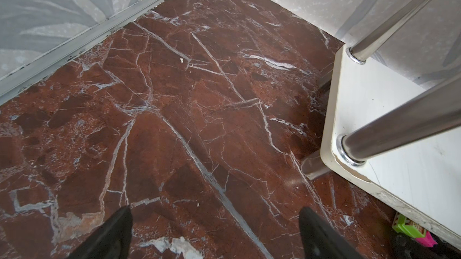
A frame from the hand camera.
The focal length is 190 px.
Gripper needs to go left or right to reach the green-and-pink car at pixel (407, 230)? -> right
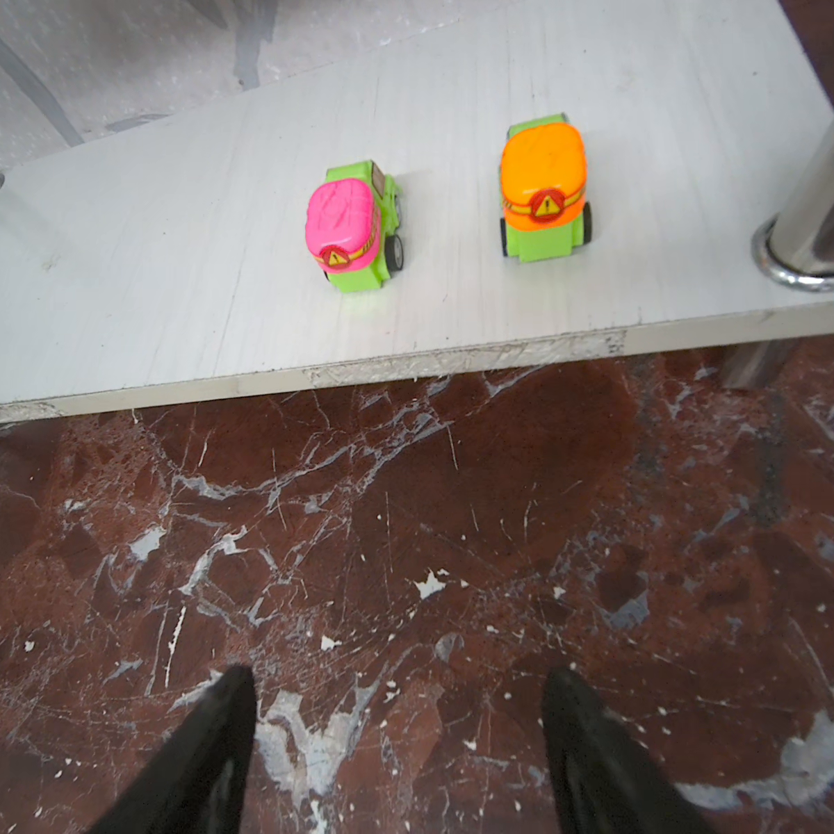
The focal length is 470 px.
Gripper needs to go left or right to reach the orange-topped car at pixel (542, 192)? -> right
